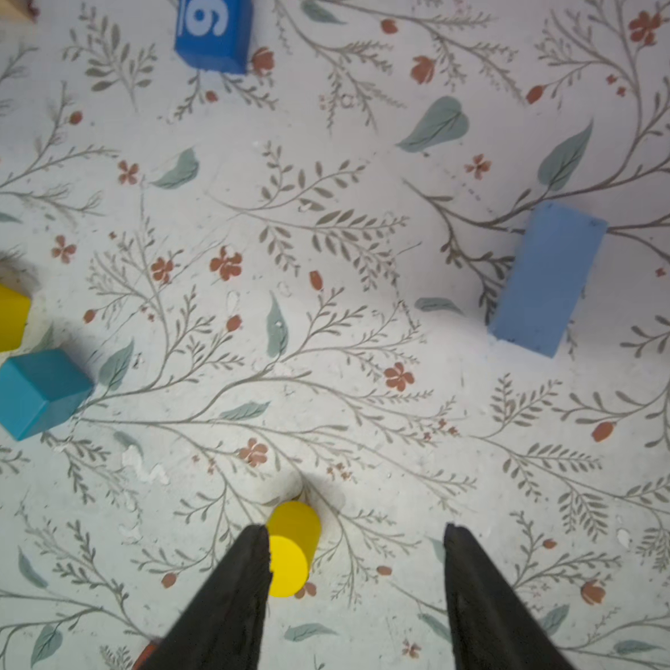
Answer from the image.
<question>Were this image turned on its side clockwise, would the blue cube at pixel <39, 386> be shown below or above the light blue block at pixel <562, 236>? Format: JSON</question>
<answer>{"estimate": "above"}</answer>
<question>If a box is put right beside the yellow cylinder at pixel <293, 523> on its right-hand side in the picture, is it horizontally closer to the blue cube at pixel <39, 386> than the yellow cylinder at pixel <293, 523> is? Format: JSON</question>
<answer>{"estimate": "no"}</answer>
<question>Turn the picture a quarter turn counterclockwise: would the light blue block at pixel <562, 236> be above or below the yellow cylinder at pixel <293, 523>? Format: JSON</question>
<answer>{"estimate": "above"}</answer>
